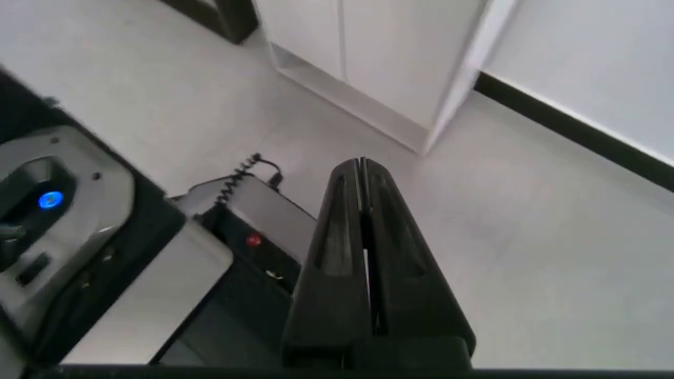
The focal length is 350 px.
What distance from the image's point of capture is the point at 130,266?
262mm

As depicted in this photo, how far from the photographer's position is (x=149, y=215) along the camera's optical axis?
0.275 metres

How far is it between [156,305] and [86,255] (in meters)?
0.071

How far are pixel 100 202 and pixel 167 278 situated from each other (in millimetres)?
85

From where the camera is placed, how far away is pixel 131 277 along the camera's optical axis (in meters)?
0.258

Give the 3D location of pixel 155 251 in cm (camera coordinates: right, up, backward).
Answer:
(-13.9, -4.8, -26.5)

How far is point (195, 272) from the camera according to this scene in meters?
0.252

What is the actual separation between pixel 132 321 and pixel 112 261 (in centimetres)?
5.0

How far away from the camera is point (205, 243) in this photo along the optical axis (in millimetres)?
258

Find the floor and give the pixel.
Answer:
(548, 242)

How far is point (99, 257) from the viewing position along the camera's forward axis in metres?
0.265

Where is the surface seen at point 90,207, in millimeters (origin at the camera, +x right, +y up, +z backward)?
(-192, -15, -268)

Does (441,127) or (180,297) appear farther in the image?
(441,127)

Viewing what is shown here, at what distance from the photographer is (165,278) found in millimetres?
252

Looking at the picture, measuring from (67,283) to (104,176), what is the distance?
8.6 cm

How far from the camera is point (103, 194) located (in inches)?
10.77
